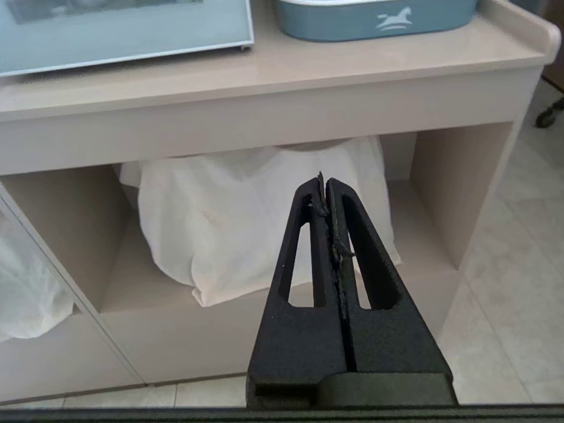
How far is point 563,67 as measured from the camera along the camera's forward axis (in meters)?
2.03

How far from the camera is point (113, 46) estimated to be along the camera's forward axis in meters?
0.55

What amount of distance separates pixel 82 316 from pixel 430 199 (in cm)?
86.0

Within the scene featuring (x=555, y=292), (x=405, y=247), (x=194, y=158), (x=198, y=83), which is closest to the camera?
(x=198, y=83)

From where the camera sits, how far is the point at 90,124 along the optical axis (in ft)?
1.73

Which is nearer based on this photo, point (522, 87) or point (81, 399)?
point (522, 87)

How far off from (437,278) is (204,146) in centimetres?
60.5

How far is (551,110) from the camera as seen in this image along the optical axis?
6.017 ft

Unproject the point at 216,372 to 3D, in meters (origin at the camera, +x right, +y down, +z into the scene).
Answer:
(-0.184, 0.454, 1.078)

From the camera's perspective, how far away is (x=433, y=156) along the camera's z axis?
0.90 metres

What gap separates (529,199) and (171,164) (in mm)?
1440

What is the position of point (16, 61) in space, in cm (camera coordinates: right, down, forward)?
(-37.2, -21.0, 54.3)

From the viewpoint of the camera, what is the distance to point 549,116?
6.031ft

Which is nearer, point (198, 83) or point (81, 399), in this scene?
point (198, 83)

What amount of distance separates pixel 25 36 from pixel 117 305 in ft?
1.82

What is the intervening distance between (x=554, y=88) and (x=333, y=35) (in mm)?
2112

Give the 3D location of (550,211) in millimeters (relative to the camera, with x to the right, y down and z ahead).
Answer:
(1053, -1, 1456)

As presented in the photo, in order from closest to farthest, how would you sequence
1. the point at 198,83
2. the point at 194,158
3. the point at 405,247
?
the point at 198,83
the point at 194,158
the point at 405,247

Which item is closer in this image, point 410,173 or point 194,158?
point 194,158

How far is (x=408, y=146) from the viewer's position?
3.328 feet

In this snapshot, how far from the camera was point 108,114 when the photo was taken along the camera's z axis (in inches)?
20.49

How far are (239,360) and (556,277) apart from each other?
1.09m

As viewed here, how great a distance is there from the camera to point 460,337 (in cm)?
113.7
